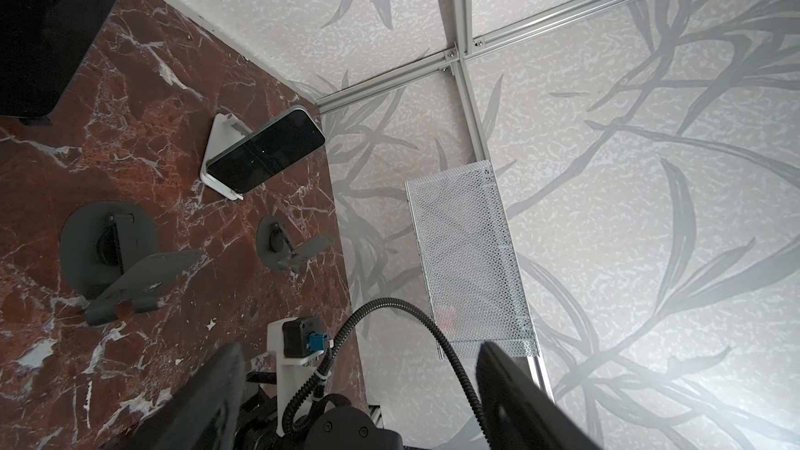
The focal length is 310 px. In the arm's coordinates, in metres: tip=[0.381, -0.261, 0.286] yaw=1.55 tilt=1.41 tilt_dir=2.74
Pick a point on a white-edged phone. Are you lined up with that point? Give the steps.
White-edged phone: pixel (265, 156)
Where the gripper would land, going straight down: left of the image
Gap right in the image: about 0.118 m
Gap up in the image: about 0.263 m
Image right, in the arm's axes = (cos(yaw), sin(yaw)) = (cos(1.55), sin(1.55)) = (0.021, 1.000)
Image up, in the arm's axes = (-sin(yaw), cos(yaw)) = (-1.000, 0.021)
Move = gap right * image right + gap up * image up = 0.118 * (0.021, 1.000) + 0.263 * (-1.000, 0.021) = (-0.261, 0.124) m
Target = tip + move = (0.381, -0.261) + (-0.261, 0.124) = (0.120, -0.137) m
Length of the move = sqrt((-0.261)^2 + 0.124^2) = 0.289 m
Lined up (within 0.02 m)? 0.289 >= 0.02, so no
